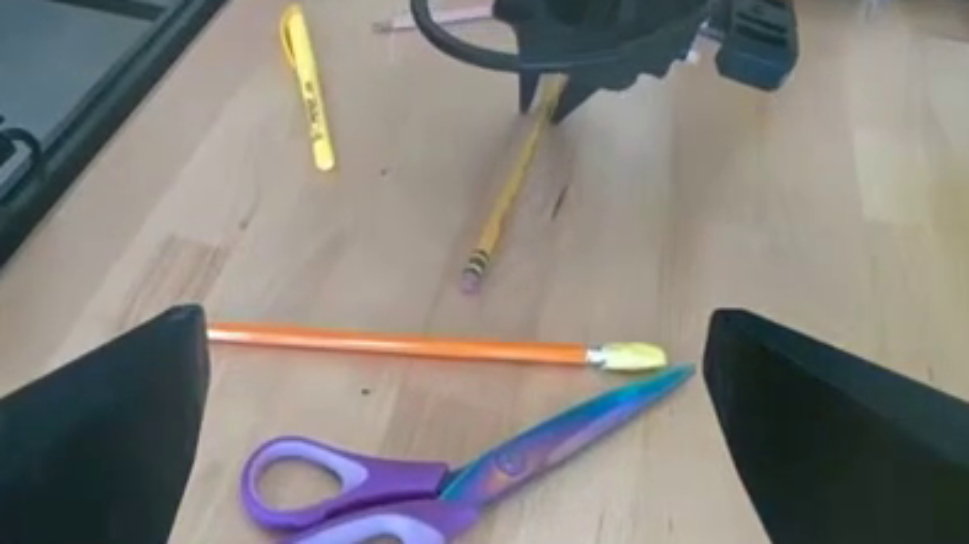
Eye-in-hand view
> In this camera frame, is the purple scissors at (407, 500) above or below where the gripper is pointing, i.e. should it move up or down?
Down, as the camera sees it.
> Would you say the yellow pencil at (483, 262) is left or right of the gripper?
Right.
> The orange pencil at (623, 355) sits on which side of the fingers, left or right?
Should be right.
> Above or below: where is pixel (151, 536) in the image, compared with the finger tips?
In the image, pixel (151, 536) is below the finger tips.
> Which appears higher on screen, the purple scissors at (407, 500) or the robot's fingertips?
The robot's fingertips are higher in the image.
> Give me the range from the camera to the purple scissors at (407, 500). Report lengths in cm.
Somewhere near 28.0 centimeters.
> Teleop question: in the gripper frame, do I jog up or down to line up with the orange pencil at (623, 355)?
Move down.
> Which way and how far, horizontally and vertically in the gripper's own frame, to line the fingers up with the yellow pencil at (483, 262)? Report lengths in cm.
Move 3.6 centimeters right and 8.5 centimeters down.
